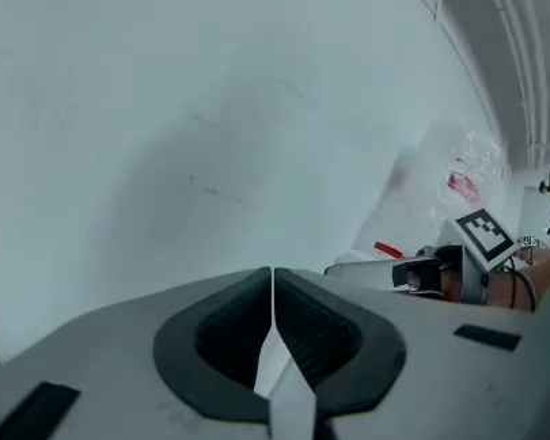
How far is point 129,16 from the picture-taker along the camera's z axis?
0.718 feet

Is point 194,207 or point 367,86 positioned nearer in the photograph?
point 194,207

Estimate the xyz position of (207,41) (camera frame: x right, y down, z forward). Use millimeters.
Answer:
(-142, -366, 310)

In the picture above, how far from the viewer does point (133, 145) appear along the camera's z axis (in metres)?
0.32

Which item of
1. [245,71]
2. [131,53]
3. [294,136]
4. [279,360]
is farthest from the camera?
[279,360]

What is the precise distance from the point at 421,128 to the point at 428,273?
28.40 inches

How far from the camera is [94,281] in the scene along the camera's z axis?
0.34 metres

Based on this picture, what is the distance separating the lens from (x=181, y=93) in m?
0.33

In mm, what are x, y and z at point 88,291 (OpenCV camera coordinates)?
(-383, 172, 343)

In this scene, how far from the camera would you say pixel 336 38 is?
1.392ft

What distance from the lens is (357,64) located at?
47.1 cm

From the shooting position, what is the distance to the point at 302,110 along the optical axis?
0.45 metres

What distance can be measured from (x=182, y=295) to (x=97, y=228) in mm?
385

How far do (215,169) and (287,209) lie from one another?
20.2 cm

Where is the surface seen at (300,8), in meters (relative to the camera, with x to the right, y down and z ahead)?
(0.078, -0.550, 0.363)

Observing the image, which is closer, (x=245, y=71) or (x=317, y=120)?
(x=245, y=71)

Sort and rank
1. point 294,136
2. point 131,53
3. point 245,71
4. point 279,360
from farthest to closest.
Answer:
point 279,360
point 294,136
point 245,71
point 131,53

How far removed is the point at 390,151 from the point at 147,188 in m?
0.69

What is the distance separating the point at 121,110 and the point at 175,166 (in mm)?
151

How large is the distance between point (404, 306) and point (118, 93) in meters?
0.47

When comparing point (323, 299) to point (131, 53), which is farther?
point (131, 53)

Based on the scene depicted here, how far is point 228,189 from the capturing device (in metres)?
0.43

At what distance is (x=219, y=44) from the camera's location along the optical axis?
0.32 m
